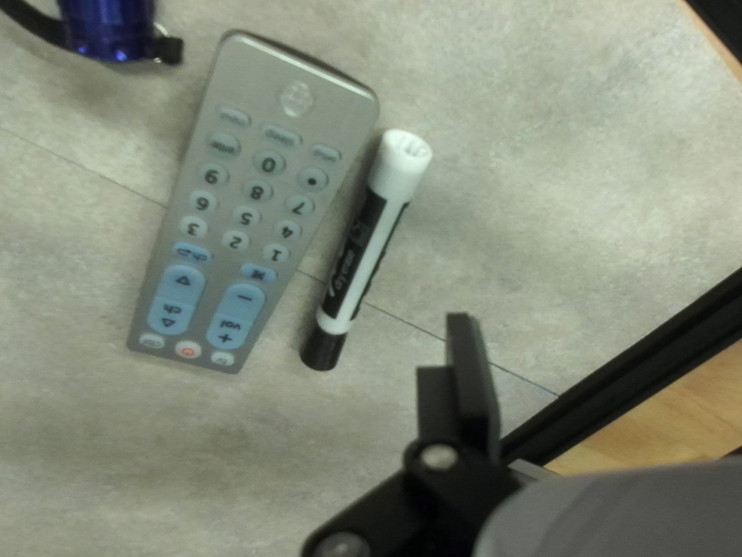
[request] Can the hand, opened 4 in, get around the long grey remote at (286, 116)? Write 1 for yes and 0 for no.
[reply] 1
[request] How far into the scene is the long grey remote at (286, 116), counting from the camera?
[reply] about 7.4 in
